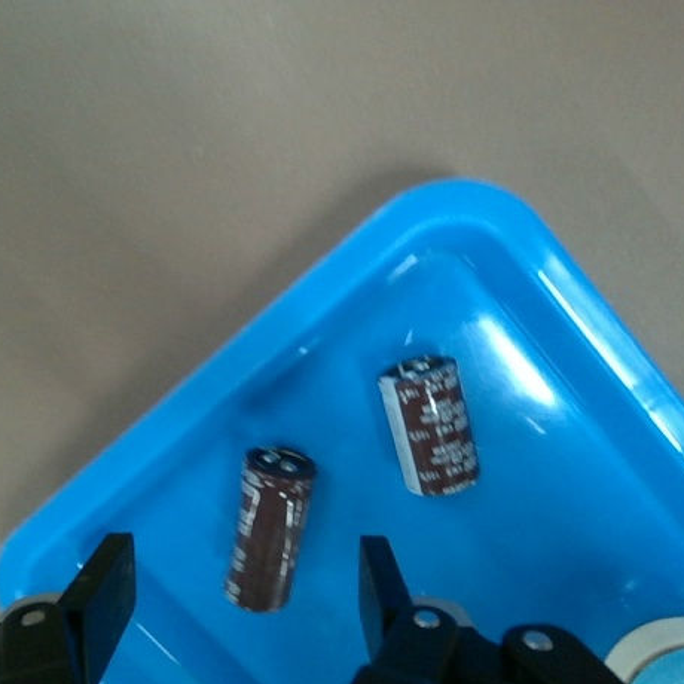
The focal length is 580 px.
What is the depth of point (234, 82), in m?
0.216
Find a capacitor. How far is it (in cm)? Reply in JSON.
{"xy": [271, 528], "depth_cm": 22.3}
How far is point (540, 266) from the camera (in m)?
0.193
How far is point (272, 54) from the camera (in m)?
0.213
